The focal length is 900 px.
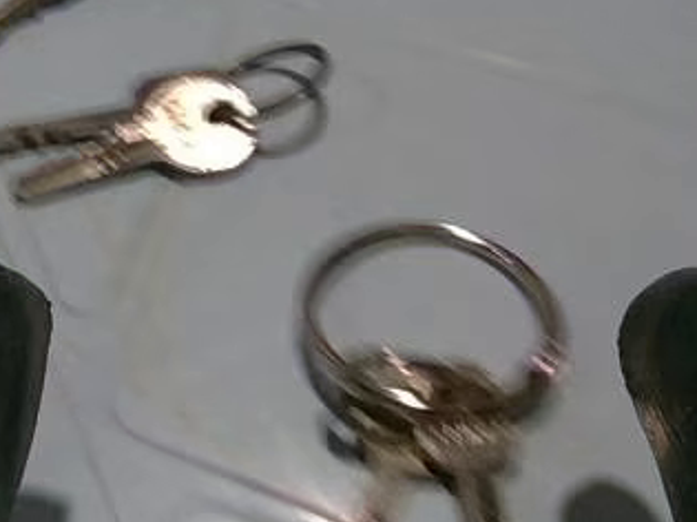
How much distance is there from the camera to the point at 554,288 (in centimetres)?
15.2

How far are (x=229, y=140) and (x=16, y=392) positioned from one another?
86mm

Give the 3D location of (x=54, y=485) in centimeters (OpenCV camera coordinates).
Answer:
(-4.2, 3.2, 12.3)

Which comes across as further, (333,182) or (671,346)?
(333,182)

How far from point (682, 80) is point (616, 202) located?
41mm

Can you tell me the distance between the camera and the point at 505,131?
6.89 inches

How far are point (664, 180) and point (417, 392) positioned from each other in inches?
2.70

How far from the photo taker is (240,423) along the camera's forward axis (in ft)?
0.431

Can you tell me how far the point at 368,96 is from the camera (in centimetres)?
17.8

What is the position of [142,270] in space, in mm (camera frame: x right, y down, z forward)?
(-35, 2, 147)

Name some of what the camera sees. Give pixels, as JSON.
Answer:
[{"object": "large ring", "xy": [552, 363]}]

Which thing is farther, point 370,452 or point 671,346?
point 370,452

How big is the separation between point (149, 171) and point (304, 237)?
0.032 metres

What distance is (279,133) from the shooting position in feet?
0.557

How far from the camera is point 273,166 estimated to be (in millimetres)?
164

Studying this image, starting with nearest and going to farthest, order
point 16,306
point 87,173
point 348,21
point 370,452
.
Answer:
point 16,306
point 370,452
point 87,173
point 348,21

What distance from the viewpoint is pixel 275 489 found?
12.6 centimetres

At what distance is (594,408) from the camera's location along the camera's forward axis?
13.8 cm
